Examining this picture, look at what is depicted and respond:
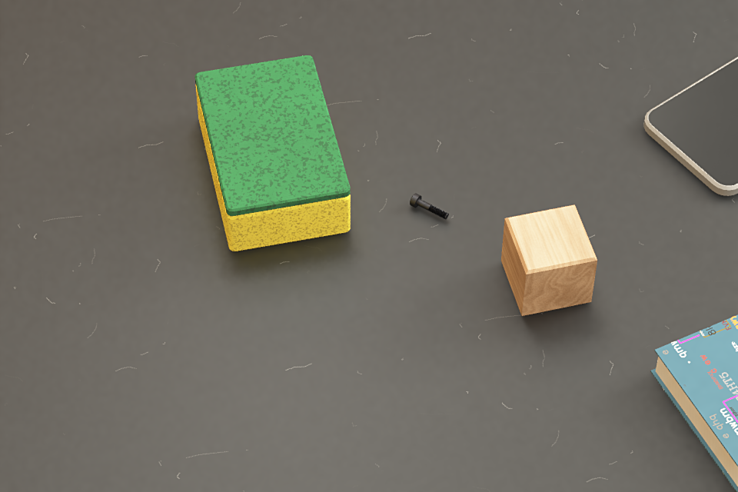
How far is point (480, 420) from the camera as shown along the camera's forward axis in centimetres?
109.9

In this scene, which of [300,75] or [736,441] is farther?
[300,75]

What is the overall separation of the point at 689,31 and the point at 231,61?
0.279m

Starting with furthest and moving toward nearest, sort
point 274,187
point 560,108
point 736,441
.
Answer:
point 560,108
point 274,187
point 736,441

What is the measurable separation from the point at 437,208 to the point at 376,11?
0.165m

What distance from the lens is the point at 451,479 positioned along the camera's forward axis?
1.076 m

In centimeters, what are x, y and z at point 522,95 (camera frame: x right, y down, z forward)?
(9.1, -8.9, 124.3)

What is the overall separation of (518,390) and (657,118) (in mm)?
208

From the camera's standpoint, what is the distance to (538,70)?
1.256m

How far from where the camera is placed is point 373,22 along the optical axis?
4.200 feet

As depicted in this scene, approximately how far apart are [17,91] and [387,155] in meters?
0.225

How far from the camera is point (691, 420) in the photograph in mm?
1097

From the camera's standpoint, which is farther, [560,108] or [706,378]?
[560,108]

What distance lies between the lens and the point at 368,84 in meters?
1.248

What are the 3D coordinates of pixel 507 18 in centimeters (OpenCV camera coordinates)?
(8.5, -14.0, 128.3)

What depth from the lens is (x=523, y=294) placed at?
1127 mm

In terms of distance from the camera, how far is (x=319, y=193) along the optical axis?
1.146 meters

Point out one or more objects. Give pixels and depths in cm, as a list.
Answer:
- sponge (272, 153): 116.4 cm
- cube (548, 260): 111.5 cm
